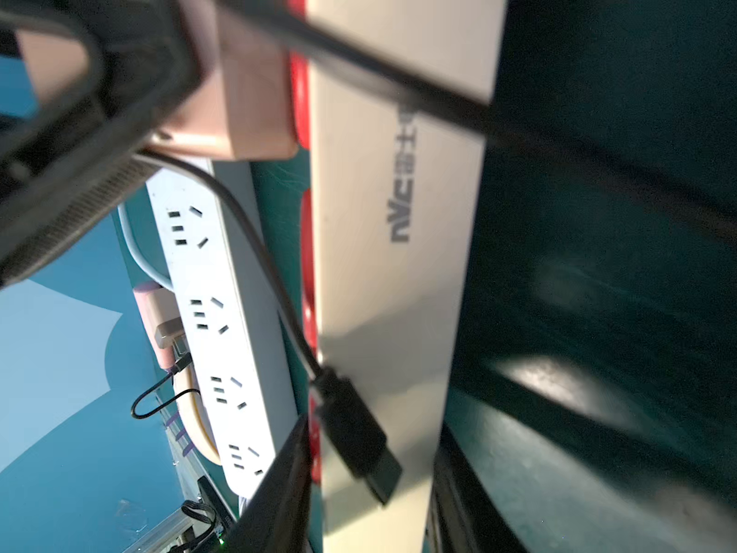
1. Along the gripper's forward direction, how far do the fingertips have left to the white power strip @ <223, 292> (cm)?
6.2 centimetres
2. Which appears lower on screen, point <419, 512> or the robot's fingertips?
point <419, 512>
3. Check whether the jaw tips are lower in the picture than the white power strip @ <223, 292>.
yes
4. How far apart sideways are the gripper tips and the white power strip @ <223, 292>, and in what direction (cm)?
7.1 centimetres to the left
